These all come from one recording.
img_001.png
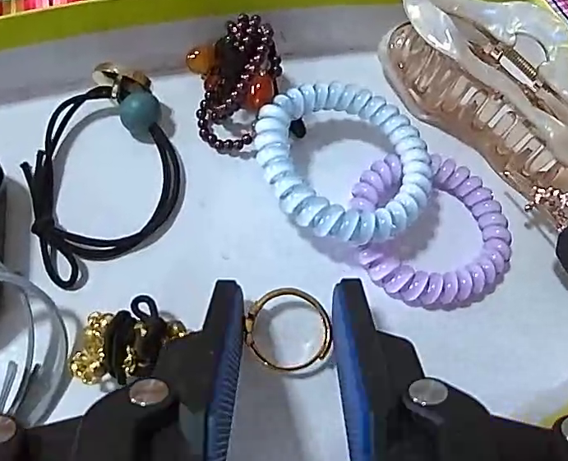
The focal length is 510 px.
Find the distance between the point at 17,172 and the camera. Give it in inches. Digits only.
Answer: 5.4
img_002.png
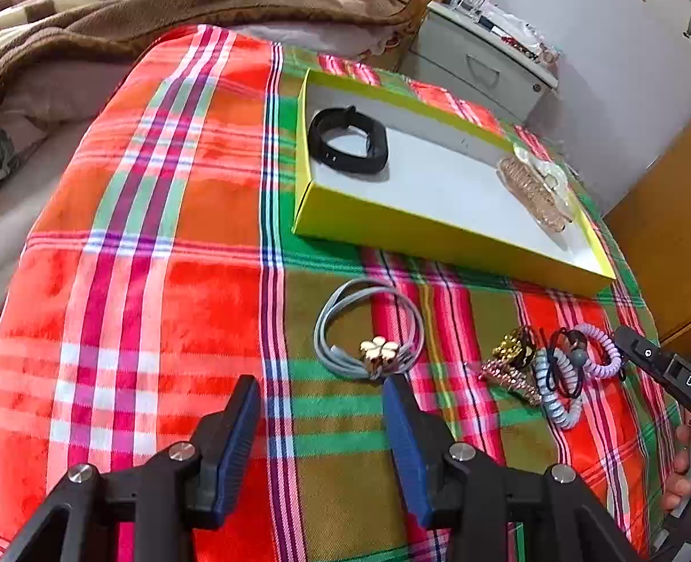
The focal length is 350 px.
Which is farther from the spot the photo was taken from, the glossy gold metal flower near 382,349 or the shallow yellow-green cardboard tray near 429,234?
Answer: shallow yellow-green cardboard tray
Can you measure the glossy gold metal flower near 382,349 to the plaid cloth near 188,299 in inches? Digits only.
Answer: 3.3
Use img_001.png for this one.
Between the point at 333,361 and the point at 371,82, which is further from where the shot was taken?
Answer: point at 371,82
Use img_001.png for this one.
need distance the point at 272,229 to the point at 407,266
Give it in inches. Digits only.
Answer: 1.6
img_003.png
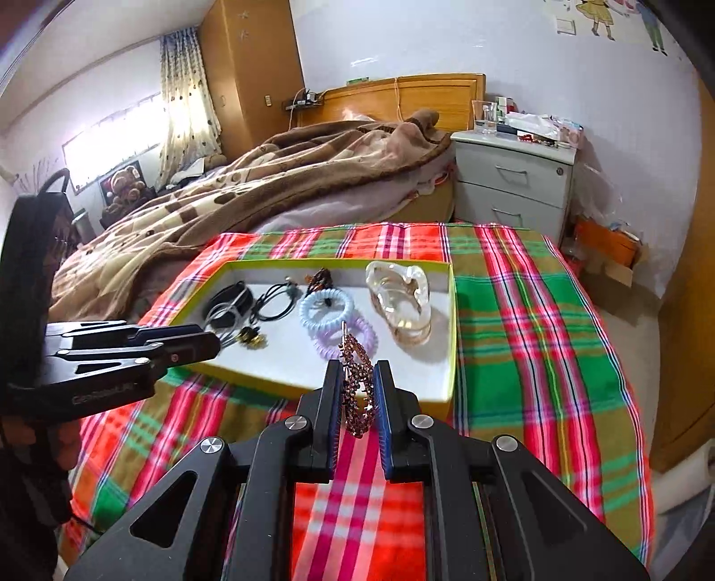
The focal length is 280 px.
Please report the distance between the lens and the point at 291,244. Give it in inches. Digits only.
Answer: 15.5
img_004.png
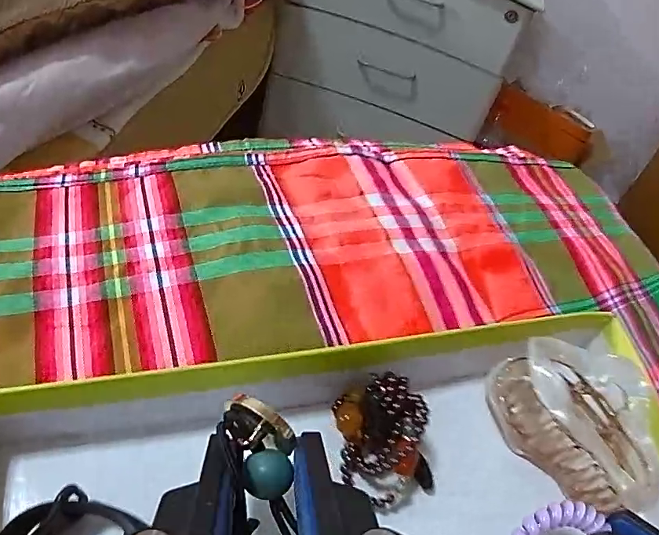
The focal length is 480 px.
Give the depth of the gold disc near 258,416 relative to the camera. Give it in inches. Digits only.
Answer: 4.5
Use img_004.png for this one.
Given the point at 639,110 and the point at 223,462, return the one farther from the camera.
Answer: point at 639,110
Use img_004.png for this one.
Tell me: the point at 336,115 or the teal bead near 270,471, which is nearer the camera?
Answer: teal bead near 270,471
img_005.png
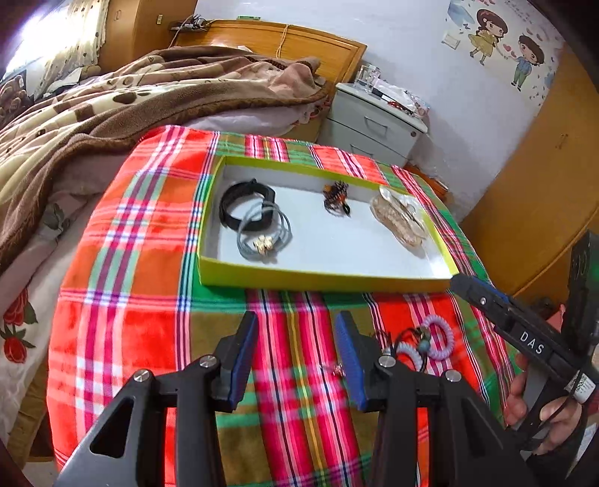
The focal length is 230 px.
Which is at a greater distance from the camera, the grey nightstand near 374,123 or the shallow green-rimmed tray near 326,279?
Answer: grey nightstand
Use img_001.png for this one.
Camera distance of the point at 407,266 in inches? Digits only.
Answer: 5.5
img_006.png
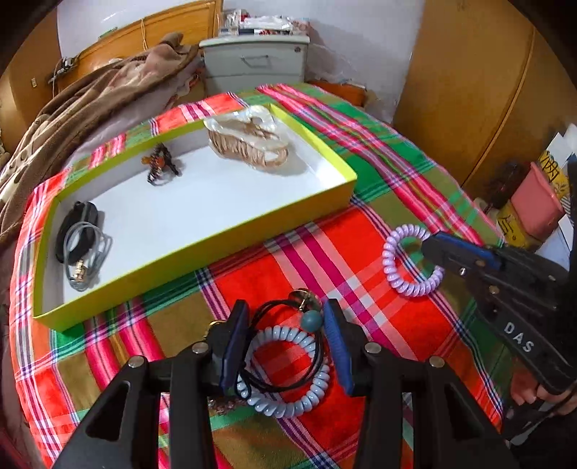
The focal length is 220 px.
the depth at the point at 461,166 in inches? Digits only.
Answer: 23.8
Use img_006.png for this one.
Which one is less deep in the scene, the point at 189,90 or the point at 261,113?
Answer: point at 261,113
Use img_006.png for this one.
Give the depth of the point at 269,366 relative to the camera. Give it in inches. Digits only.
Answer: 4.4
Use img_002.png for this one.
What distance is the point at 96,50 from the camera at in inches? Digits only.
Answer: 9.5
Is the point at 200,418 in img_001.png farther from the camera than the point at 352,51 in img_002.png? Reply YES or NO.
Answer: NO
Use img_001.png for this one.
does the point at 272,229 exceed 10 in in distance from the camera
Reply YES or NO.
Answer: NO
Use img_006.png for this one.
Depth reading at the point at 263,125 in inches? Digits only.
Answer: 7.2
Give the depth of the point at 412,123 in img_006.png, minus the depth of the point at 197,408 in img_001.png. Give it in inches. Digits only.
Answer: 33.0
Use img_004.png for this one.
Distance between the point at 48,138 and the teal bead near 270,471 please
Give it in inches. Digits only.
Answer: 14.8
